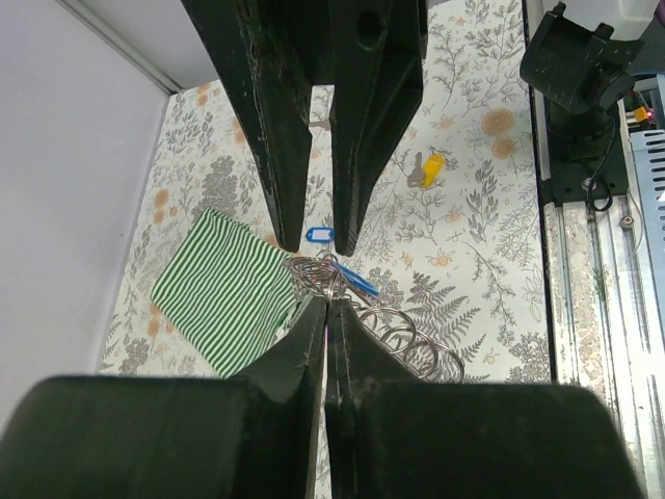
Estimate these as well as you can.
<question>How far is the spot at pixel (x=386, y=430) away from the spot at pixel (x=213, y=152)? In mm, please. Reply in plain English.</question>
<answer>The spot at pixel (x=386, y=430) and the spot at pixel (x=213, y=152) sit about 784 mm from each other.</answer>
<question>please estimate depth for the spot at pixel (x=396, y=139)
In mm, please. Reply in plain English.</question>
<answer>Seen from the camera, the spot at pixel (x=396, y=139) lies at a depth of 168 mm.</answer>
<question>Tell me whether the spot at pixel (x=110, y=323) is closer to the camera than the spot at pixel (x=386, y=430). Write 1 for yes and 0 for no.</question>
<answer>0</answer>
